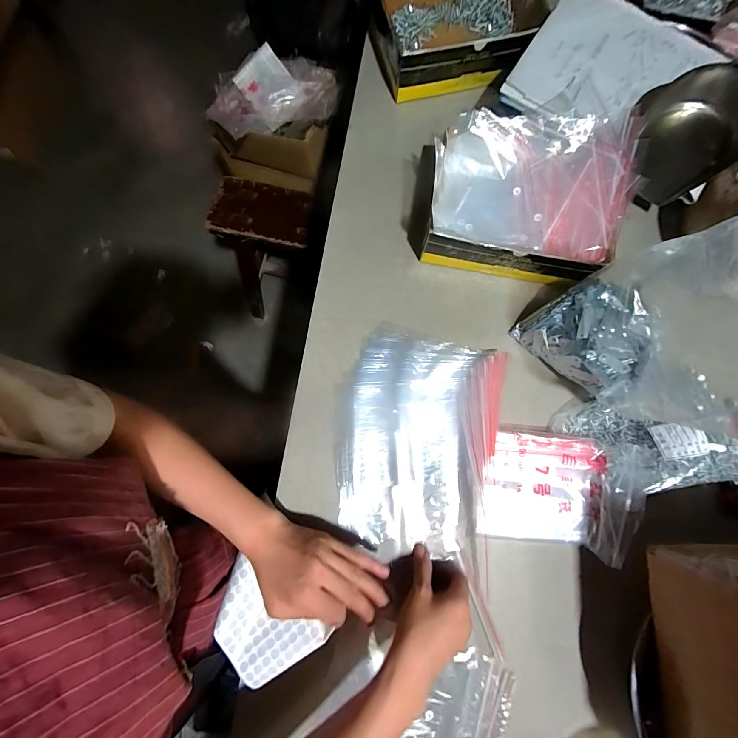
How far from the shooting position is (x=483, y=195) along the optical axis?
1.628 ft

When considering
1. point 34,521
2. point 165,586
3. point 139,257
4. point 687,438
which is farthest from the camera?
point 139,257

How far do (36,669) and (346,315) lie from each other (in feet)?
1.388

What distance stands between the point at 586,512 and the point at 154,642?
0.470 metres

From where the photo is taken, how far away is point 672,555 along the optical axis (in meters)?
0.342

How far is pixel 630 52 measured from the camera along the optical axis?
18.87 inches

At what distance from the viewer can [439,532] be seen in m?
0.438

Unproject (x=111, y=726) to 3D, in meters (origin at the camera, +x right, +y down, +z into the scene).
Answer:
(-0.143, 0.199, 0.183)

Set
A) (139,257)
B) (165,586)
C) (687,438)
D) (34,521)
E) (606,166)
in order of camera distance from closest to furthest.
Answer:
(34,521), (165,586), (687,438), (606,166), (139,257)

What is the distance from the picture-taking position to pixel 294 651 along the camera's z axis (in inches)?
14.73

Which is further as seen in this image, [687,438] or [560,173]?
[560,173]

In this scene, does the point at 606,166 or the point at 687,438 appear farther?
the point at 606,166

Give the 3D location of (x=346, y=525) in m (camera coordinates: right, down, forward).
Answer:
(-0.030, 0.207, 0.436)

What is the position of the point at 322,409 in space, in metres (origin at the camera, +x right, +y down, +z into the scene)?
(-0.067, 0.057, 0.468)

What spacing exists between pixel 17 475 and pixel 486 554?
0.468 m

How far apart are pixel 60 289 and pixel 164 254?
42.5 cm

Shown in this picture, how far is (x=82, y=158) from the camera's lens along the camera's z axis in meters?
1.469

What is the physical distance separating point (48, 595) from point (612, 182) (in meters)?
0.668

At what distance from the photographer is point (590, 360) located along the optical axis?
16.39 inches

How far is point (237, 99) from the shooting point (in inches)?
34.06

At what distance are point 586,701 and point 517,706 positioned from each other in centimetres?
8.6

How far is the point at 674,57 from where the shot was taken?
1.564 feet

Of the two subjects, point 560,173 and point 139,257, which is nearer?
point 560,173
